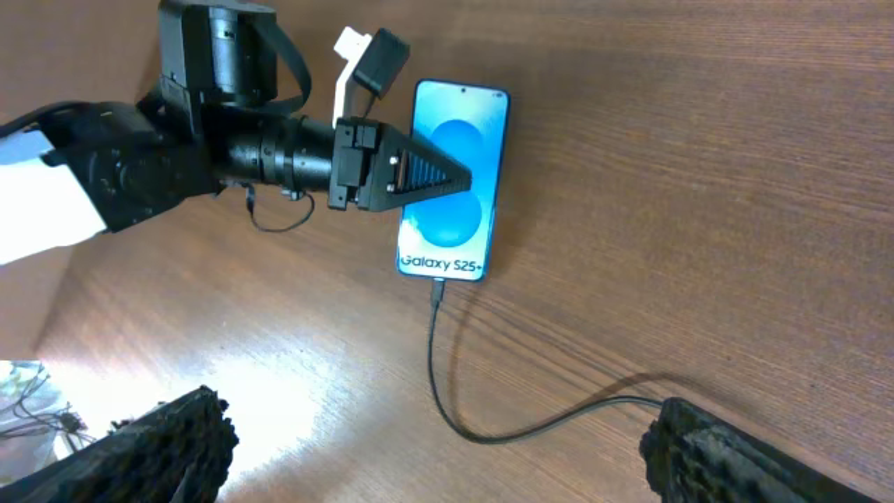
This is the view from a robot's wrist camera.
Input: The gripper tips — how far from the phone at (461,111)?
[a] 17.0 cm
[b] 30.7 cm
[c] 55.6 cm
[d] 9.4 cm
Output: [b] 30.7 cm
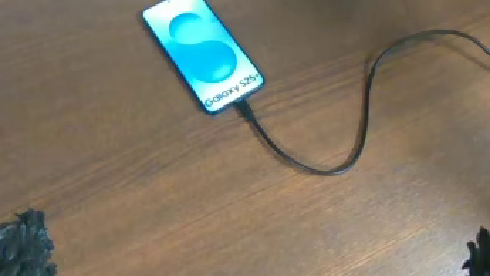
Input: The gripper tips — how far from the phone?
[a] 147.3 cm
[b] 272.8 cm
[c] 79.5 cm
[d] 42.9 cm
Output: [d] 42.9 cm
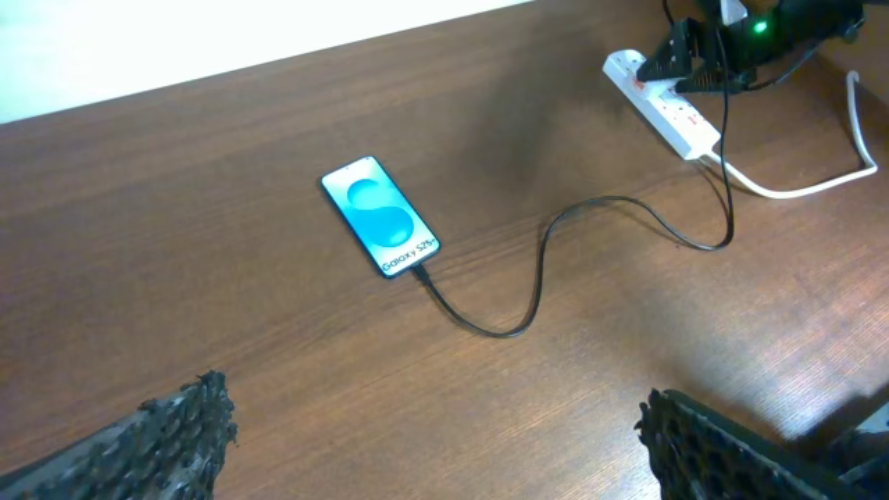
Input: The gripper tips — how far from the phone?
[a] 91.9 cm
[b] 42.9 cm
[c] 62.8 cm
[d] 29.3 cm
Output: [b] 42.9 cm
